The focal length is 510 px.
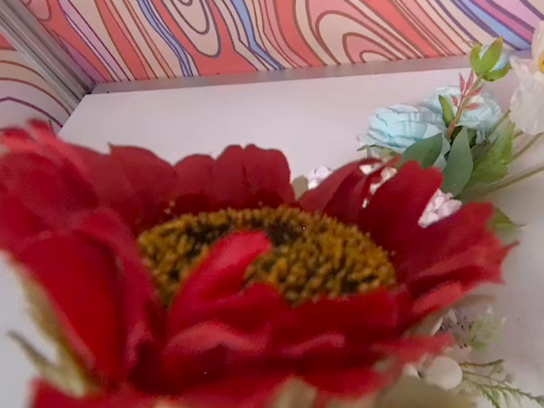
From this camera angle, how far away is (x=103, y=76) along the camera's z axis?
2.642 feet

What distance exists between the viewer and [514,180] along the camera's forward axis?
38.1 cm

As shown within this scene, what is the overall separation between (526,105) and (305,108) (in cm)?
28.0

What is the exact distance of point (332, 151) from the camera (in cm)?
49.8

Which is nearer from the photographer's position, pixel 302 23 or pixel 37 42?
pixel 302 23

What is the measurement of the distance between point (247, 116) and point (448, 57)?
0.23 meters

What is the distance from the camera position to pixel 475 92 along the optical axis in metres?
0.36

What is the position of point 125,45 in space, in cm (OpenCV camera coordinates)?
(-19.5, -20.6, 73.0)

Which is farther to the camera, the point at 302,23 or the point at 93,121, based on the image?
the point at 93,121

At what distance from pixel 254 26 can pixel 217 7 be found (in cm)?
4.8

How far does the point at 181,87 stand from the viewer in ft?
2.34

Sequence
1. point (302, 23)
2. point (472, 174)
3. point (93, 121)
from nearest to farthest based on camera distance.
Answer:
1. point (472, 174)
2. point (302, 23)
3. point (93, 121)

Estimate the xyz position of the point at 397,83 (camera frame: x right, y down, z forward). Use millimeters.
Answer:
(132, -118, 511)

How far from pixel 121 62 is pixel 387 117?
0.51 m

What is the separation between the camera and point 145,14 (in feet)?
2.18

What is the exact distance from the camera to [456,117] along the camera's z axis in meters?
0.37

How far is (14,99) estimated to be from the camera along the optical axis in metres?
0.77
